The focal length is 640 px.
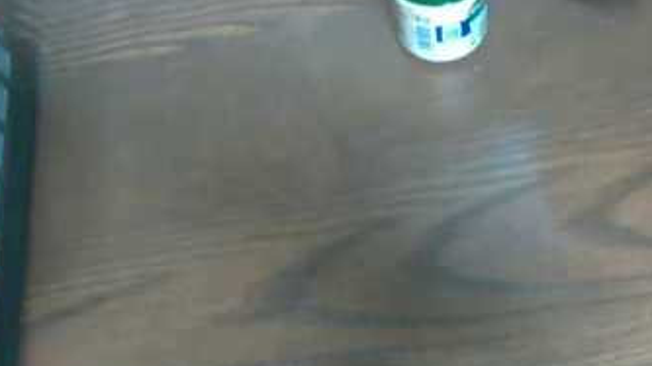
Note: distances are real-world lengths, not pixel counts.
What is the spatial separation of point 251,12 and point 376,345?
279 mm

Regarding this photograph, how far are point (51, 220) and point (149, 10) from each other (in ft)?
0.592

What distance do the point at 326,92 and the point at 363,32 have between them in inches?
2.30

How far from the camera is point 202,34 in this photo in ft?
1.684

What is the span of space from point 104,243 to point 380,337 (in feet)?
0.639

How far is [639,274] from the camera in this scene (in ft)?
1.174

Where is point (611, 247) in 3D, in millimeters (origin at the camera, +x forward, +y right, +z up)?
(369, 177, -40)

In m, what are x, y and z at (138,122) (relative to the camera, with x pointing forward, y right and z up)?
(0.487, -0.130, 0.042)

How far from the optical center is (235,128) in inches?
18.40

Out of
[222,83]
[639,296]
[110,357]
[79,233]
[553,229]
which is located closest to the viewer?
[639,296]

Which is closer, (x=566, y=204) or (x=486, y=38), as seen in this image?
(x=566, y=204)

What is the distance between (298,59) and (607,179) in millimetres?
238

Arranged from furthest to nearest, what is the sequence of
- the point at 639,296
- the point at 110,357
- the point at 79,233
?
the point at 79,233 > the point at 110,357 > the point at 639,296

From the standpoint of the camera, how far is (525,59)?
44.3 centimetres

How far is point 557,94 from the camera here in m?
0.425

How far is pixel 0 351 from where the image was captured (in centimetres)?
41.5

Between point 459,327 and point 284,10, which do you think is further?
point 284,10

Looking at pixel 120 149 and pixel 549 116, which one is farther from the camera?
pixel 120 149

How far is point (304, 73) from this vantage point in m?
0.477

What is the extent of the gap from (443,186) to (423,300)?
7.7cm

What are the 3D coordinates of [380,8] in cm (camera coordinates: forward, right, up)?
(49.0, 4.3, 13.2)

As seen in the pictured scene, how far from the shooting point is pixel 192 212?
444 millimetres

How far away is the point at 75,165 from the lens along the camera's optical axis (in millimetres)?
481
